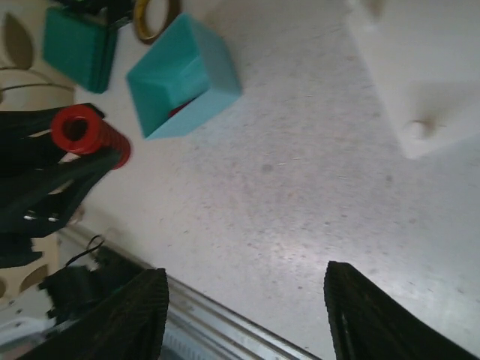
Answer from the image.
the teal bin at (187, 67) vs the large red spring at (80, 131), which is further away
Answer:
teal bin
